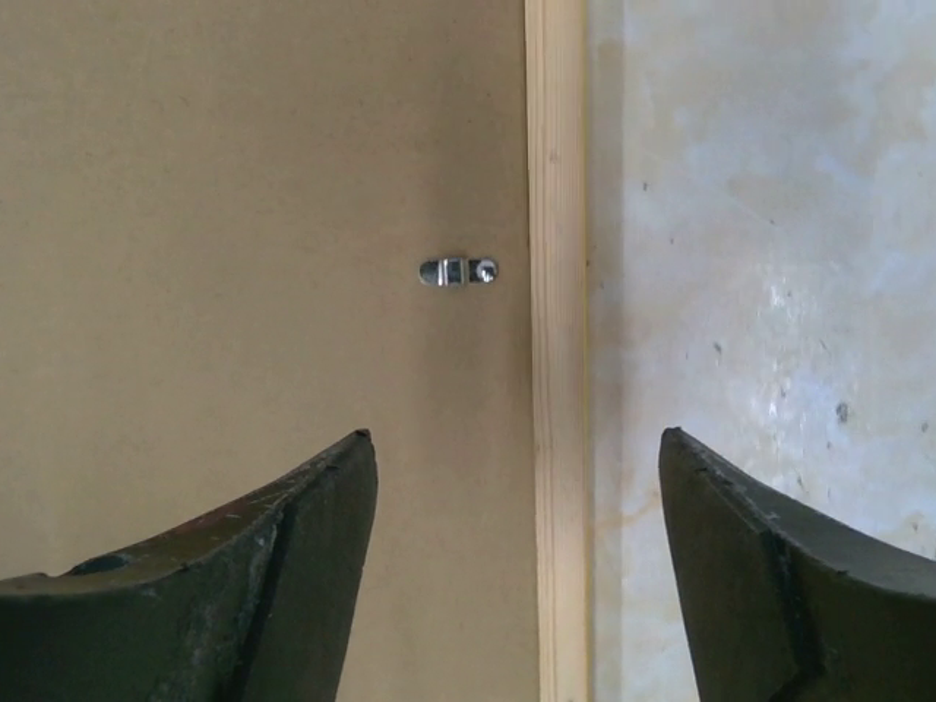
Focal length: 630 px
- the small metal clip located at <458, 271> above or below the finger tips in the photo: Above.
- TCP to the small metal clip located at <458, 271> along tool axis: 6cm.
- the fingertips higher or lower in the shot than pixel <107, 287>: Lower.
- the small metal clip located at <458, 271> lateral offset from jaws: Left: 2cm.
